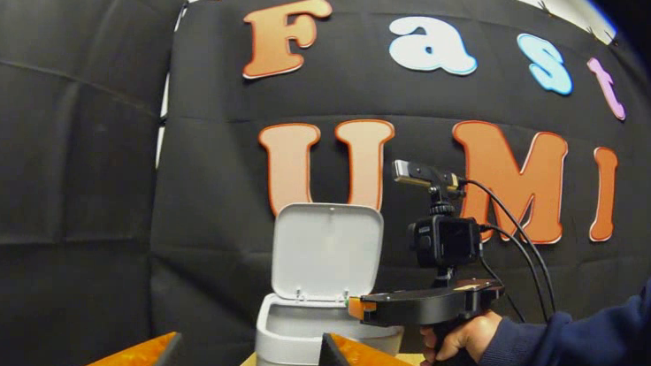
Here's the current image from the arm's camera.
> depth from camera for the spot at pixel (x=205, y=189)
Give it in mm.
731 mm
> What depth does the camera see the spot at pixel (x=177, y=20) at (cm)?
80.6 cm
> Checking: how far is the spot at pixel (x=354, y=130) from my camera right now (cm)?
70.1 cm
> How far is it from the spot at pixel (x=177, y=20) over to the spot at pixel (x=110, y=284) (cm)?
106.1 cm
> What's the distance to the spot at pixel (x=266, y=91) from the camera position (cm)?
79.1 cm
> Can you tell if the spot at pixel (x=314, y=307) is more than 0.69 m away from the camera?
No
